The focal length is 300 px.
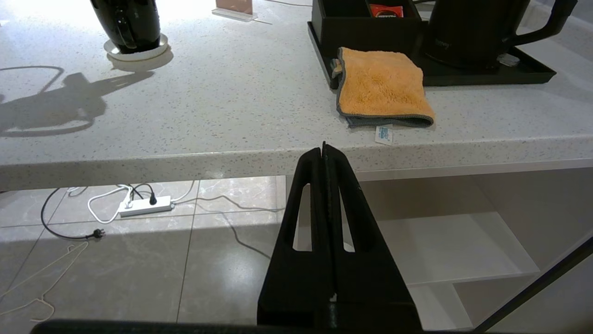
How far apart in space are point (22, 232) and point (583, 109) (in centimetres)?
183.7

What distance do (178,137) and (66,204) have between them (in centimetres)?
141.4

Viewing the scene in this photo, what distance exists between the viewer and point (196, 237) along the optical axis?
1260 mm

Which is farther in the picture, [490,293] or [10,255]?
[10,255]

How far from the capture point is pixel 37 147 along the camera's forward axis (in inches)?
12.29

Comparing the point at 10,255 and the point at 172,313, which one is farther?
the point at 10,255

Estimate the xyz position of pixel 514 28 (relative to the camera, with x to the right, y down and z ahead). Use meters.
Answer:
(0.314, -0.200, 0.418)

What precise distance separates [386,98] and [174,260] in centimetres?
112.4

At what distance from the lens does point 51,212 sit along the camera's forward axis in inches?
52.20

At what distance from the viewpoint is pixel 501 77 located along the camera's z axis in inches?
16.55

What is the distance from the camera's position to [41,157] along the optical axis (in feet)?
0.986

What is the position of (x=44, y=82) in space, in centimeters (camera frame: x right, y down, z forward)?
(-35.8, -12.0, 41.0)

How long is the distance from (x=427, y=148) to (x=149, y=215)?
1.312 m

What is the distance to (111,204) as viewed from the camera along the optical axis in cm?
136.3

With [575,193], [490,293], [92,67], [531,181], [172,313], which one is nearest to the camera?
[92,67]

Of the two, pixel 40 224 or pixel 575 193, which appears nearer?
pixel 575 193

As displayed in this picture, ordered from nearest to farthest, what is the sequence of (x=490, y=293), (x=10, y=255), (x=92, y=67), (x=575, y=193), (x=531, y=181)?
1. (x=92, y=67)
2. (x=575, y=193)
3. (x=531, y=181)
4. (x=490, y=293)
5. (x=10, y=255)

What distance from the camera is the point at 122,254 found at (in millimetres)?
1199

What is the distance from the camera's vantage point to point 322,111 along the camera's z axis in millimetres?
372

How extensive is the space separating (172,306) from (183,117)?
97.3 cm

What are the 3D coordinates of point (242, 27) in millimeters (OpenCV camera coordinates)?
(-108, -272, 568)

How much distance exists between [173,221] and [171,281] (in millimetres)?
280

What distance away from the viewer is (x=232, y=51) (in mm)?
492
